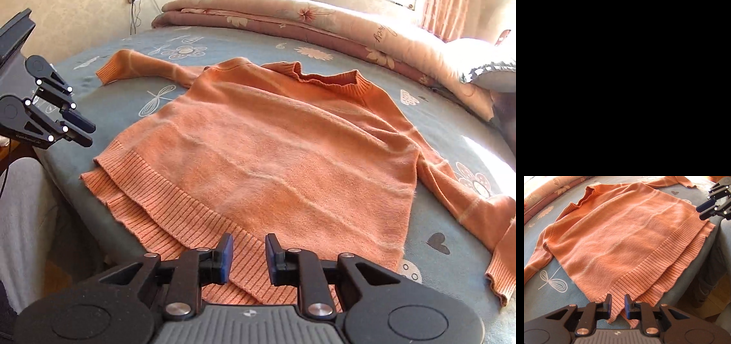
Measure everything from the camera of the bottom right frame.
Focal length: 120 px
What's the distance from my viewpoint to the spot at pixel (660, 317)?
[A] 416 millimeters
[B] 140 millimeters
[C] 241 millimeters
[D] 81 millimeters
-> D
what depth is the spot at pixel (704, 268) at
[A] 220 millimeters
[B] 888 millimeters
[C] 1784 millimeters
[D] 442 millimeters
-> D
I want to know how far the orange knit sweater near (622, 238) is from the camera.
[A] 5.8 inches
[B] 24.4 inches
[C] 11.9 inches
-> C
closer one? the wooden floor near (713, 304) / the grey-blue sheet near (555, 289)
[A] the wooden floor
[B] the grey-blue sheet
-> B
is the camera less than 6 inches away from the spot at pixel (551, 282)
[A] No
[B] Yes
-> A
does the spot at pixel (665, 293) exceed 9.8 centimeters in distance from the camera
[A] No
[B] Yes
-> B
